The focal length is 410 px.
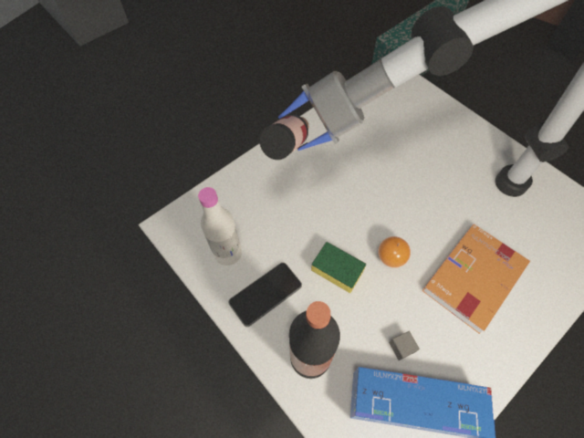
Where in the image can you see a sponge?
(338, 266)

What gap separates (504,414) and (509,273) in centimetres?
85.9

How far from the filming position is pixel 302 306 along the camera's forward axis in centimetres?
80.7

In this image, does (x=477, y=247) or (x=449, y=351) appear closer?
(x=449, y=351)

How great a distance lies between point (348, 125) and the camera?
55.9 cm

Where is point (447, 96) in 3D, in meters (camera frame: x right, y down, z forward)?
(0.413, -0.326, 1.077)

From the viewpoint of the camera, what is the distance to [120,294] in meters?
1.61

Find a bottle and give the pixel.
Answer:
(284, 137)

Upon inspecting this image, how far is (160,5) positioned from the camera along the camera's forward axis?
2484 millimetres

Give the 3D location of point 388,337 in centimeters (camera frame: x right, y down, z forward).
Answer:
(18.4, 22.6, 77.7)

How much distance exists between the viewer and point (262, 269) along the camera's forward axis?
0.84m

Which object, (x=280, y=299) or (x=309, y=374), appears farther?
(x=280, y=299)

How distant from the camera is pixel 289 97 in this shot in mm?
2112

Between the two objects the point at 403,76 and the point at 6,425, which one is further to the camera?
the point at 6,425

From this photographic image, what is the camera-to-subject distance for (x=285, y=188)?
0.94 meters

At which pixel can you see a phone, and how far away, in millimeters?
(265,294), 811 millimeters

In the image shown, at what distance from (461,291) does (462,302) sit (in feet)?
0.07

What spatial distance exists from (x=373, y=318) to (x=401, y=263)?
0.404 feet

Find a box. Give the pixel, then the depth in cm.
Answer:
(422,403), 65.4 cm

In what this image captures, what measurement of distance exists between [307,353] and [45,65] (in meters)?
2.40

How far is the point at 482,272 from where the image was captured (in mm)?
814
